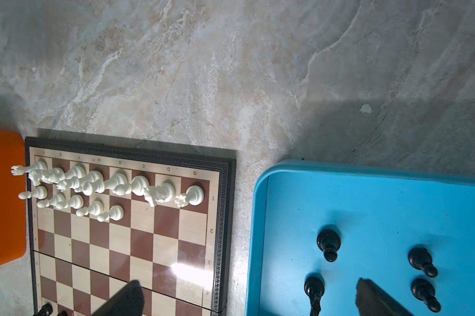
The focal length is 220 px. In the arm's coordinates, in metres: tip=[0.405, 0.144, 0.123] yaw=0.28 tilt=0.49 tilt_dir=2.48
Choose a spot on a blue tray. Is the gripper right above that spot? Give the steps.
Blue tray: at (397, 206)
Where the gripper would land: (282, 217)
Offset right in the picture ≈ 0.092 m
Offset up in the picture ≈ 0.016 m
Picture right, in the arm's axes = (cos(yaw), sin(yaw)) = (cos(0.28), sin(0.28)) = (0.961, 0.276)
Picture up, in the arm's axes = (-sin(yaw), cos(yaw)) = (-0.276, 0.961)
Move = offset right × picture right + offset up × picture up = 0.092 × (0.961, 0.276) + 0.016 × (-0.276, 0.961) = (0.084, 0.041) m
New position = tip + move = (0.405, 0.144) + (0.084, 0.041) = (0.489, 0.185) m
Distance to move = √(0.084² + 0.041²) = 0.093 m
Lined up (within 0.02 m)? 0.093 ≥ 0.02, so no
